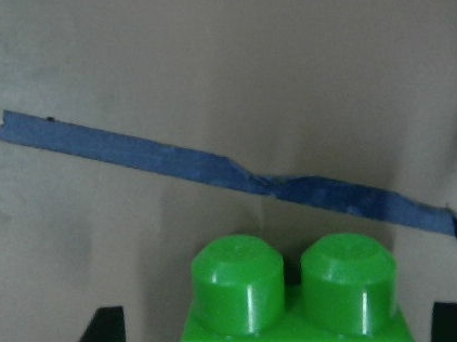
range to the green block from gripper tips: 2.8 cm.
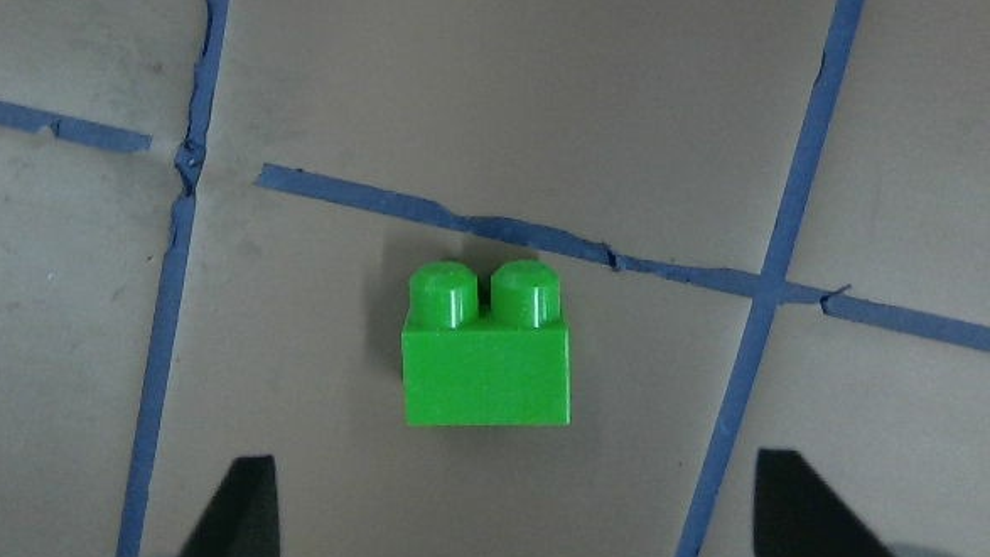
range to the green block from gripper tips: 13.4 cm.
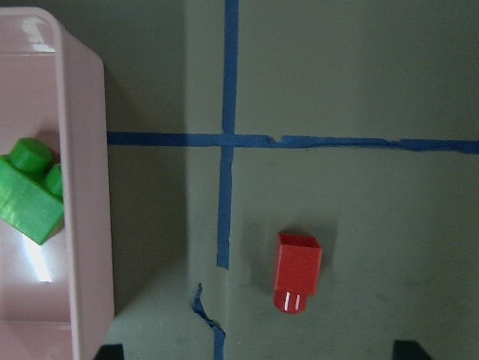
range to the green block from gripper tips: 23.0 cm.
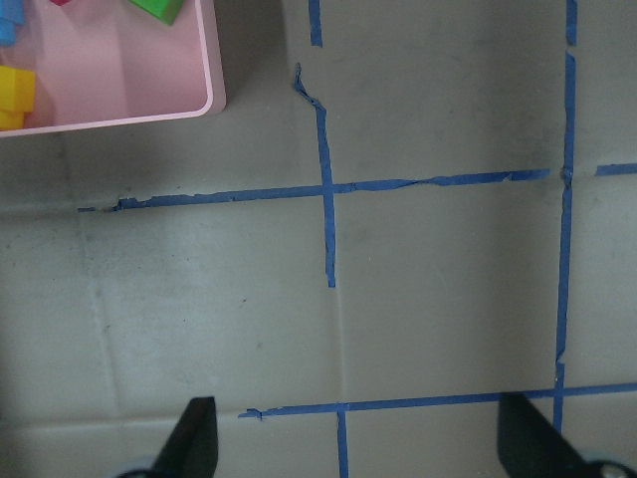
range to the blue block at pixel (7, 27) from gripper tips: 44.6 cm.
